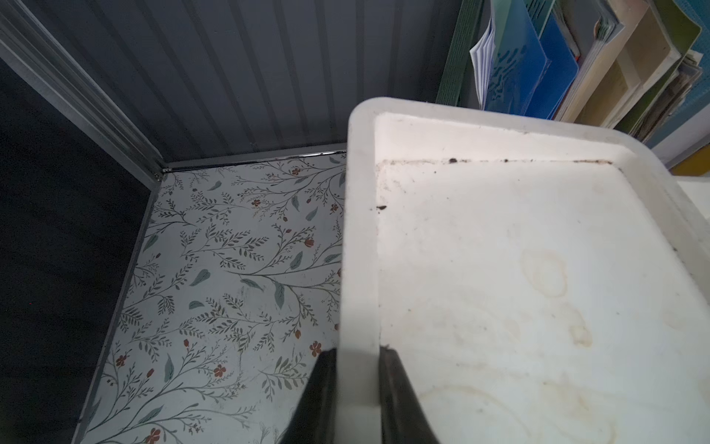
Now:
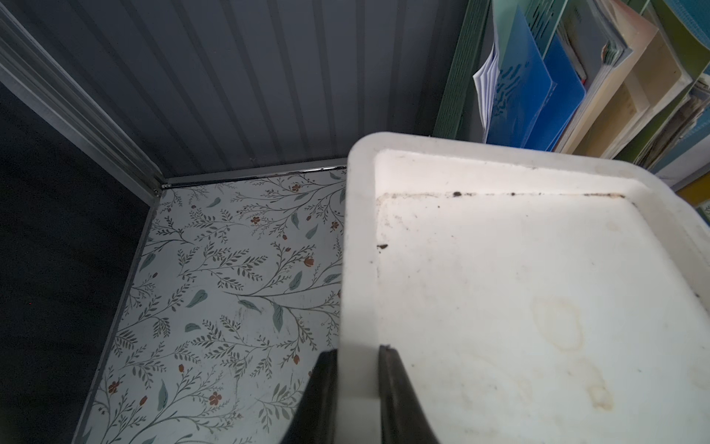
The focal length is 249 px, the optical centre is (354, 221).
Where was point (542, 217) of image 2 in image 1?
[532, 178]
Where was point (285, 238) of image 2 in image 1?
[286, 219]
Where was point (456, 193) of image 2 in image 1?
[452, 160]
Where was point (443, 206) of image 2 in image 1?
[439, 171]
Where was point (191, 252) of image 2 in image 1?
[193, 233]
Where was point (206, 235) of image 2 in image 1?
[208, 217]
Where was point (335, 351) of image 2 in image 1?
on the gripper
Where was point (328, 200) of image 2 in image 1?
[328, 183]
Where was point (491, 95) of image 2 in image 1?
[487, 70]
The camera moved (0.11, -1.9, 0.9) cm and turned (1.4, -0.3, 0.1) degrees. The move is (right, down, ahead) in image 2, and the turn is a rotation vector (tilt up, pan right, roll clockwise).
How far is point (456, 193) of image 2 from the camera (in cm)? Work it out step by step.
In image 1: (452, 160)
Lens distortion: small
Without the rotation = (452, 160) rotated by (-1.4, 0.3, -0.1) degrees = (453, 166)
Shift in y = 166 − 193 = -27 px
Pixels from centre = 166 − 221 = -55 px
Depth = (focal length × move down − pixels from centre × move ahead) / shift = (249 × (-1.9) − (-55) × 0.9) / (-27) = (-473.1 − (-49.5)) / (-27) = -423.6 / (-27) = 15.7 cm
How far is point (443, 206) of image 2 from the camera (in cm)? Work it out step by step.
In image 1: (439, 171)
Lens distortion: small
Without the rotation = (439, 171) rotated by (-1.4, 0.3, -0.1) degrees = (440, 177)
Shift in y = 177 − 206 = -29 px
Pixels from centre = 177 − 221 = -44 px
Depth = (focal length × move down − pixels from centre × move ahead) / shift = (249 × (-1.9) − (-44) × 0.9) / (-29) = (-473.1 − (-39.6)) / (-29) = -433.5 / (-29) = 14.9 cm
